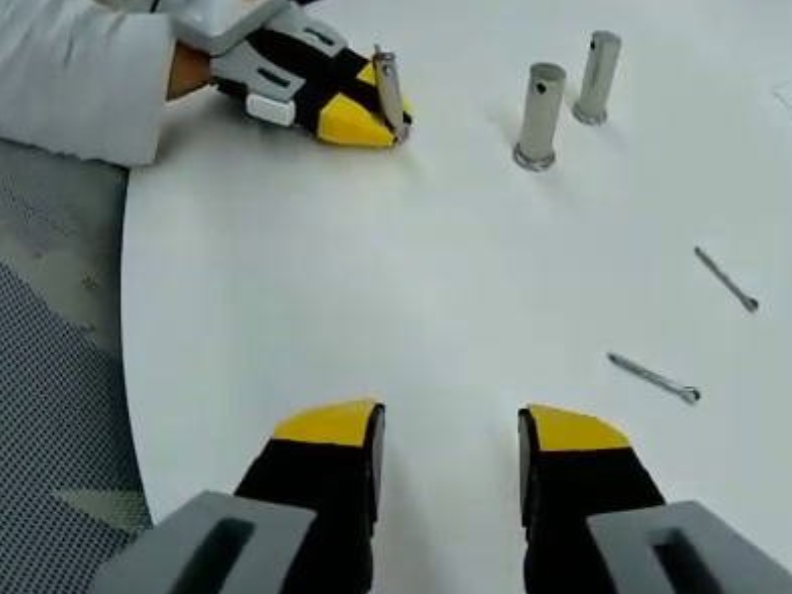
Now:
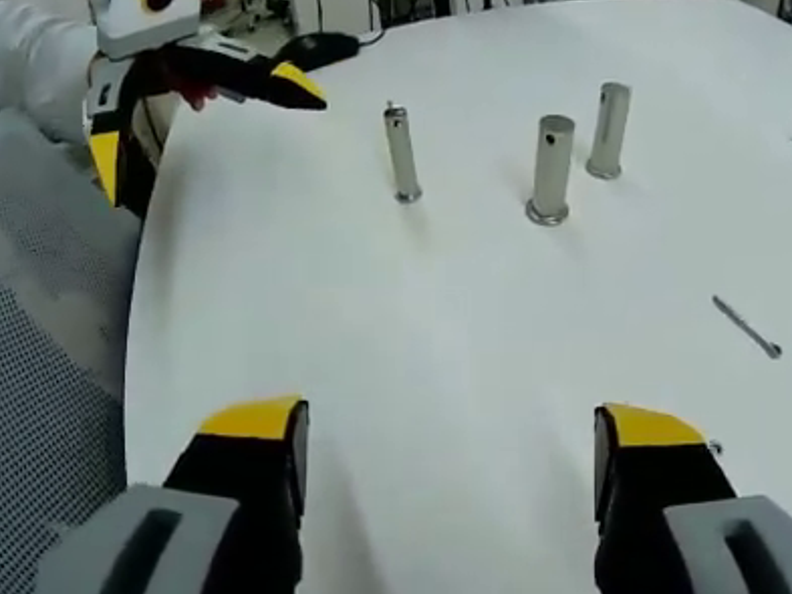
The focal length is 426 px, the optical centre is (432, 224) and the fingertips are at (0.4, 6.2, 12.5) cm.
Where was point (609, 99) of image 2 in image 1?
[599, 47]
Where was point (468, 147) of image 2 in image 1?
[455, 90]
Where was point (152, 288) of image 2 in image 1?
[141, 240]
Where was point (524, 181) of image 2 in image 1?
[512, 124]
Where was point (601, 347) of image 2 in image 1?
[585, 294]
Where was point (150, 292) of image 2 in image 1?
[139, 244]
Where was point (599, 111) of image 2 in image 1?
[588, 58]
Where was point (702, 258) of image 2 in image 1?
[685, 210]
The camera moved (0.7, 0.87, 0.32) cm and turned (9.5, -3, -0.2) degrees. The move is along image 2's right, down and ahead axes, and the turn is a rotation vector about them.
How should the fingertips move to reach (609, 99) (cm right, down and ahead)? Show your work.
In image 1: (599, 47)
Lens distortion: too large to triangulate
Estimated depth ≈ 24.1 cm
Right of the camera ≈ 11.0 cm
Down from the camera ≈ -7.8 cm
From the fingertips = (right, down, depth) - fingertips = (11.0, -7.8, 24.1) - (0.4, 6.2, 12.5) = (10.6, -14.0, 11.6) cm
Would the fingertips close on that exact spot? no
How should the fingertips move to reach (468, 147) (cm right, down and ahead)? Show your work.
In image 1: (455, 90)
Lens distortion: too large to triangulate
Estimated depth ≈ 31.6 cm
Right of the camera = (x - centre x) · depth / focal length = (468 - 432) · 31.6 / 426 = 2.7 cm
Down from the camera = (y - centre y) · depth / focal length = (147 - 224) · 31.6 / 426 = -5.7 cm
From the fingertips = (right, down, depth) - fingertips = (2.7, -5.7, 31.6) - (0.4, 6.2, 12.5) = (2.3, -11.9, 19.1) cm
Would the fingertips close on that exact spot? no
